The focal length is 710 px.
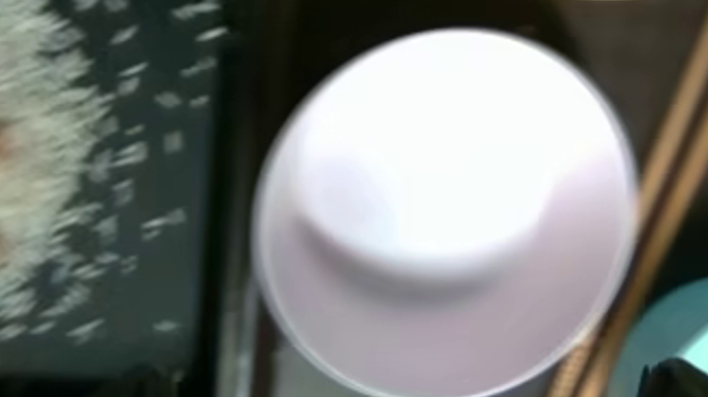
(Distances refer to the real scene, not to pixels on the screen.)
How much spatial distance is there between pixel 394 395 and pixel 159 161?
0.110 m

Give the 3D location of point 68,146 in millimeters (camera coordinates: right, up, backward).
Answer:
(-93, 17, -238)

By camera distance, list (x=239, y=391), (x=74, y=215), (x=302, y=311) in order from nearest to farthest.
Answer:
(x=302, y=311) → (x=74, y=215) → (x=239, y=391)

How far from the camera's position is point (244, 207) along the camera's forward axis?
0.827 ft

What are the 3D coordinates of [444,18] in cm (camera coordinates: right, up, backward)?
(3.2, 6.4, -24.5)

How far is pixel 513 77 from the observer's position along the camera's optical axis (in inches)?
8.64

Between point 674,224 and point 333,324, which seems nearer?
point 333,324

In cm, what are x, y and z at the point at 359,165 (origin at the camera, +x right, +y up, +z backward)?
(0.2, 1.2, -24.7)

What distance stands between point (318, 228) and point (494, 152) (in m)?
0.067

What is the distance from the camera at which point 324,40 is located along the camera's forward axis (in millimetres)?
242

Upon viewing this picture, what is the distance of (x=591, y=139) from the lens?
0.221 metres

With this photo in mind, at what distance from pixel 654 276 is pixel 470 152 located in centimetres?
10.1

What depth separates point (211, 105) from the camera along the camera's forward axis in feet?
0.794

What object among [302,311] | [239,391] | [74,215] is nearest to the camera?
[302,311]

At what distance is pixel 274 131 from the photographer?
0.248 meters

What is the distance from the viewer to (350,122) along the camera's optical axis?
231mm

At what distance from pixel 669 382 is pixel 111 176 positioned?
0.664 ft

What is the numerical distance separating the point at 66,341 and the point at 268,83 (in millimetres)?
114

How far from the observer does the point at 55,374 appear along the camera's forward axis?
259 millimetres

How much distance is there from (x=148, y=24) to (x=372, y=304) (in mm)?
121

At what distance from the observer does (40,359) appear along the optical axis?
0.257 m

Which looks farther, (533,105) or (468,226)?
(468,226)

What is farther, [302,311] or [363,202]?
[363,202]
